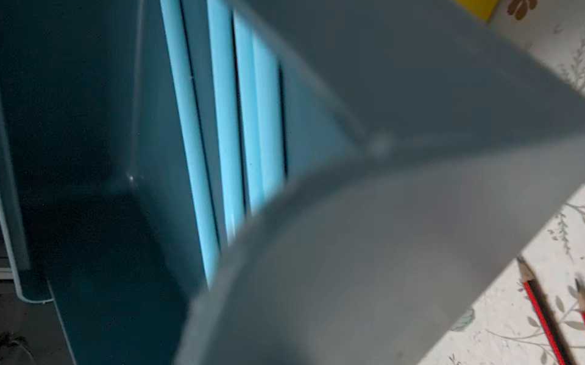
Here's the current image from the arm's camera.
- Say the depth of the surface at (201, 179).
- 7in or so.
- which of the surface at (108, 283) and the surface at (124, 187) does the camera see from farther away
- The farther one is the surface at (124, 187).
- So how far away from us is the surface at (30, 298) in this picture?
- About 8in.
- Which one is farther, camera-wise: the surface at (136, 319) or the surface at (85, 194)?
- The surface at (85, 194) is further.
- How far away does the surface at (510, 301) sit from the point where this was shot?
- I'd estimate 9in.
